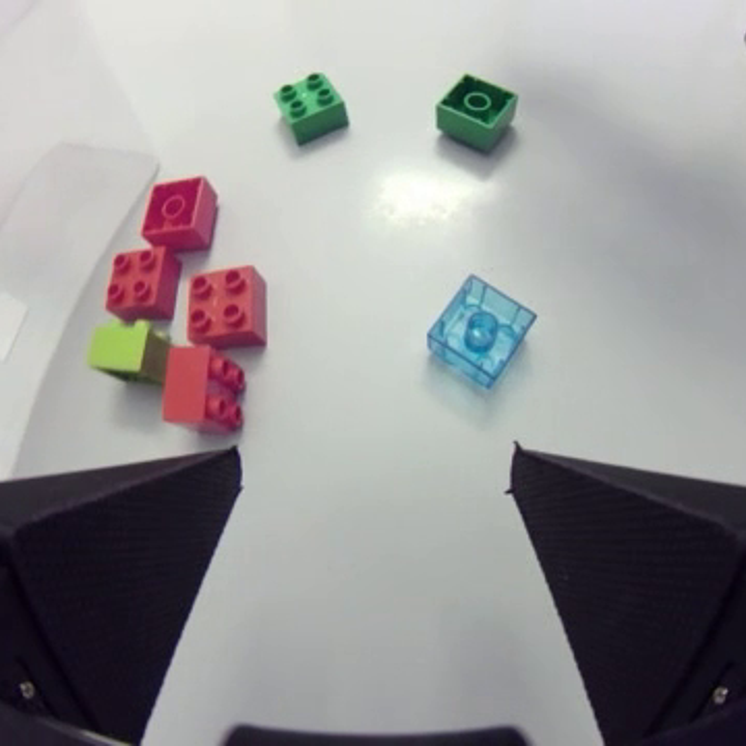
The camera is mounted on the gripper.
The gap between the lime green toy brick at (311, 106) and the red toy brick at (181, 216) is 52 mm.
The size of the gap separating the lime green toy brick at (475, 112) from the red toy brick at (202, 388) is 153 mm.
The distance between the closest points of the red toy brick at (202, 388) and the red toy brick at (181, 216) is 61 mm.
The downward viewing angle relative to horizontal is 75 deg.
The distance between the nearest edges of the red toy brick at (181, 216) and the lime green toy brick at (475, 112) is 119 mm.
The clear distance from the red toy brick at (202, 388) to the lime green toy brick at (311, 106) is 124 mm.
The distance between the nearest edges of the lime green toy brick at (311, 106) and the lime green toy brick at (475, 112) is 50 mm.
